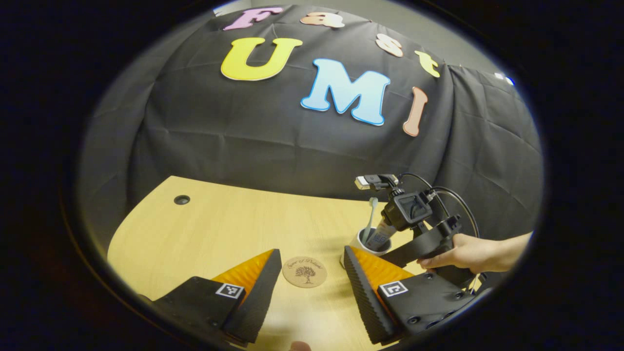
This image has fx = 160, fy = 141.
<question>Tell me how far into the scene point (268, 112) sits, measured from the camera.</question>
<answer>Point (268, 112) sits about 0.613m away.</answer>
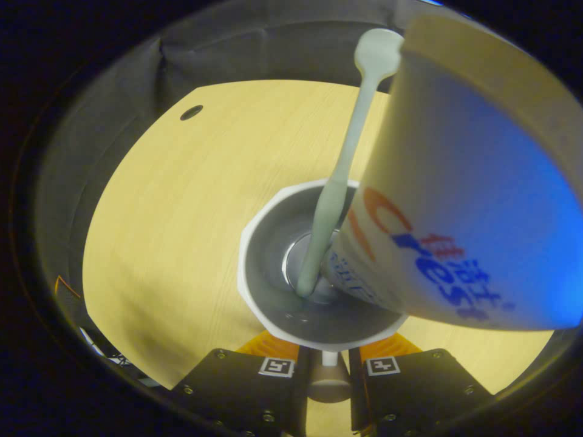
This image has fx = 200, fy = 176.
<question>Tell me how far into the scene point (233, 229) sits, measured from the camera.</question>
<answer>Point (233, 229) sits about 0.201m away.</answer>
